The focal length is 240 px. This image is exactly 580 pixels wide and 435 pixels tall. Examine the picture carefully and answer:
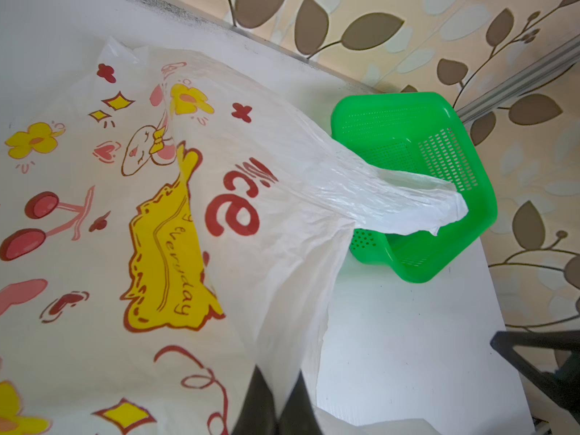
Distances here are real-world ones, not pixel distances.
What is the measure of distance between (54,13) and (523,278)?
3.247 ft

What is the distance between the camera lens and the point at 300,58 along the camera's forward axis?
49.6 cm

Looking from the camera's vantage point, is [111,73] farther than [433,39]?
No

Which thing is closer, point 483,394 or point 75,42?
point 75,42

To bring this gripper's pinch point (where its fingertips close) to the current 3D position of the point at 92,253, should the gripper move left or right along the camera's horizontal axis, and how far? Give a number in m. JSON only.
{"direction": "left", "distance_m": 0.180}

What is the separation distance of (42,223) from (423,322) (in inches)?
21.76

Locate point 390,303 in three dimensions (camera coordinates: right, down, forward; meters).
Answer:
(0.171, 0.137, 0.422)

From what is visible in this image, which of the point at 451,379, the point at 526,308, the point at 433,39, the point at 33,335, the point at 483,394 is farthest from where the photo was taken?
the point at 526,308

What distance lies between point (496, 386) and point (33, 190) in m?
0.790

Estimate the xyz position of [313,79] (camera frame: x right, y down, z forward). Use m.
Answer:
(0.044, -0.255, 0.479)

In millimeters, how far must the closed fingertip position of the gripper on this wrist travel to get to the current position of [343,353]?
298

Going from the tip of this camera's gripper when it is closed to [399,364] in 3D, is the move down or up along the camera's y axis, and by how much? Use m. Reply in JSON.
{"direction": "down", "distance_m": 0.168}

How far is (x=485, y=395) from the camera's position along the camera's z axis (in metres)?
0.478

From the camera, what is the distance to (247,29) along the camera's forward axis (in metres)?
0.441

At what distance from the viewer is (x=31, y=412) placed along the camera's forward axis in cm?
16.5

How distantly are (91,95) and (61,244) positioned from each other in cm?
16.3

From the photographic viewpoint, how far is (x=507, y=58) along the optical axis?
0.576 metres

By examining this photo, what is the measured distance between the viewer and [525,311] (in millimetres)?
613

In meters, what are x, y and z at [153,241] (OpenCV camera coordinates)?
(-0.136, 0.022, 0.234)

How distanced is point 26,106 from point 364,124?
0.473 m

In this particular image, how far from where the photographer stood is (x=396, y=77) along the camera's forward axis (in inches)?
23.11

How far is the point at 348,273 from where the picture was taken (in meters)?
0.394

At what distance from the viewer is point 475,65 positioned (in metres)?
0.586

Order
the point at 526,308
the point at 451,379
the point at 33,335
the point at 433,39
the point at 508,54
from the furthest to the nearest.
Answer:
the point at 526,308
the point at 508,54
the point at 433,39
the point at 451,379
the point at 33,335

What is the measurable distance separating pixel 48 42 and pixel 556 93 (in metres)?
0.958

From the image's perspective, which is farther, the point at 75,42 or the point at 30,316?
the point at 75,42

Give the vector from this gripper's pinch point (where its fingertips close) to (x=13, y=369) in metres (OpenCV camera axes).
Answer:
(-0.202, 0.056, 0.075)
